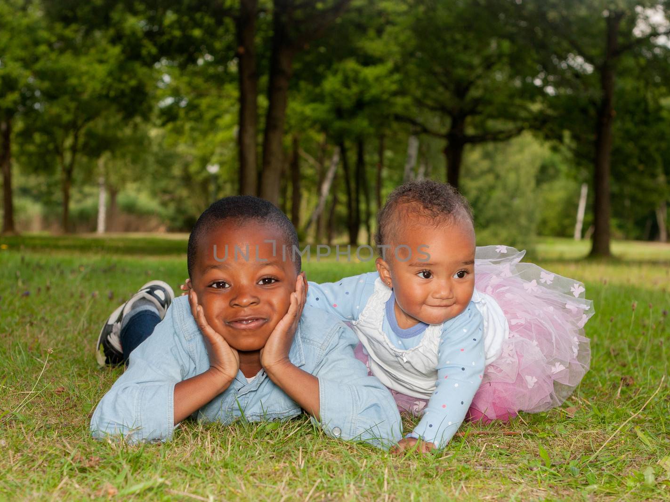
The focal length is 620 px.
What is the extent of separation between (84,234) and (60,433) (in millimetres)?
40640

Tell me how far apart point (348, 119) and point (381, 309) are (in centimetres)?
2021

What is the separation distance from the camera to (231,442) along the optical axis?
2821 mm

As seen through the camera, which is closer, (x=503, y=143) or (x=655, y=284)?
(x=655, y=284)

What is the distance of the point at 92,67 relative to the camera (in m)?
19.3

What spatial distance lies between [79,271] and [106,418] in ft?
21.0

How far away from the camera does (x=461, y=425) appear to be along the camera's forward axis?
3.33 metres

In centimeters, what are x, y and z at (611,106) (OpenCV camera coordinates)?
(894, -469, 2030)

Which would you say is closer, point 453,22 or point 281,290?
point 281,290

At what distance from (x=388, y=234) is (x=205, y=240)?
934mm

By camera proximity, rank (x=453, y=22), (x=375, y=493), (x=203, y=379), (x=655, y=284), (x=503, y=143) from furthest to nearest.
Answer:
(x=503, y=143), (x=453, y=22), (x=655, y=284), (x=203, y=379), (x=375, y=493)

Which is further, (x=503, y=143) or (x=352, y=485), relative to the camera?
(x=503, y=143)

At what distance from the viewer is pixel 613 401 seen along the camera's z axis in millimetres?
3827

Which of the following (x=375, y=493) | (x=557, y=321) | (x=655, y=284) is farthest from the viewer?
(x=655, y=284)

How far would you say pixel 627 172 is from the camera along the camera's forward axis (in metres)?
23.5

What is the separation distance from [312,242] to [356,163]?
4404 mm

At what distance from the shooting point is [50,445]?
8.70 feet

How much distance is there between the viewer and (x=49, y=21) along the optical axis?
15.7 metres

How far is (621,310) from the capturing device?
661cm

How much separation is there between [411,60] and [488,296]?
804 inches

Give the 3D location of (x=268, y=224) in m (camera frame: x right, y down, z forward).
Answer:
(-0.31, -0.12, 2.85)

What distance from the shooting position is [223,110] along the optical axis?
85.9ft

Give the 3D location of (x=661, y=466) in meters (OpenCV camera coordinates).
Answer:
(1.42, 0.94, 2.74)
